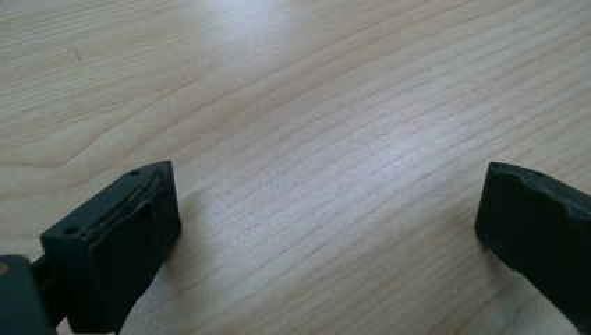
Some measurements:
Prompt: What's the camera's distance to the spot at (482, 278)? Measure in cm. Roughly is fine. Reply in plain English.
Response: About 9cm.

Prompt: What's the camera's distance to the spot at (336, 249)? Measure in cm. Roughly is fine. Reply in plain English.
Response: About 9cm.

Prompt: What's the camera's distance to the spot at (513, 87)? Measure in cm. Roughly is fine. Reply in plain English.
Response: About 12cm.

